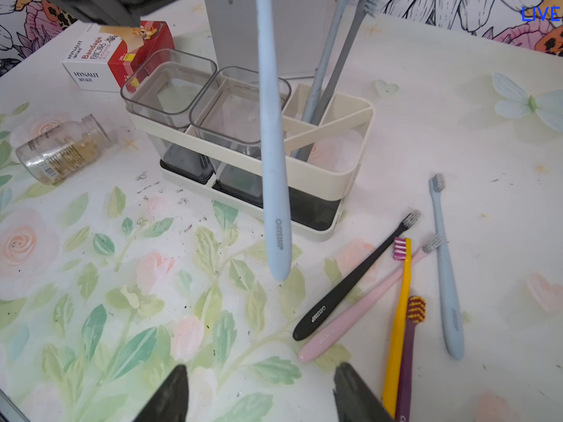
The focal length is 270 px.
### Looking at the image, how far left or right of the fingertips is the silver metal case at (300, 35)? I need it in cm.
Best guess: 5.0 centimetres right.

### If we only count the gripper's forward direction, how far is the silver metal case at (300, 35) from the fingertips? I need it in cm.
Around 36.4 centimetres forward.

